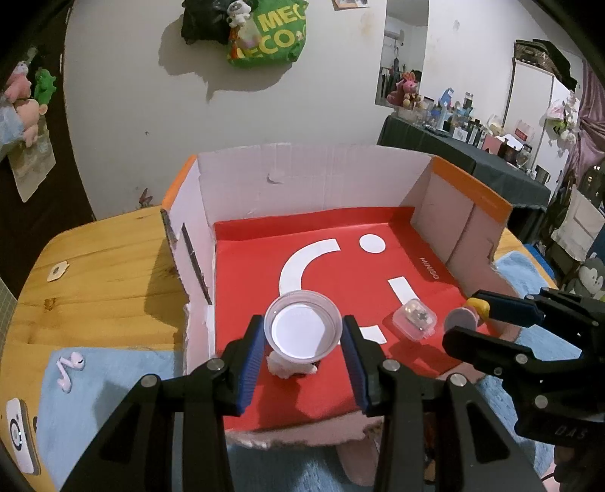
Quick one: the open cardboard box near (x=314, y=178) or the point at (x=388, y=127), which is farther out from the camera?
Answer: The point at (x=388, y=127).
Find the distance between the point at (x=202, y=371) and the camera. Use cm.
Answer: 7.2 centimetres.
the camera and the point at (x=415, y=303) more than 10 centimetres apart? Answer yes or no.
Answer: Yes.
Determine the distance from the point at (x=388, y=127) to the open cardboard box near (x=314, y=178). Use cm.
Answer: 119.4 centimetres.
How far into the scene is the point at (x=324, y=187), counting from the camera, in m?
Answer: 0.247 metres.
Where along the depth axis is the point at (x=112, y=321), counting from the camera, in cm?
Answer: 17.5 centimetres.
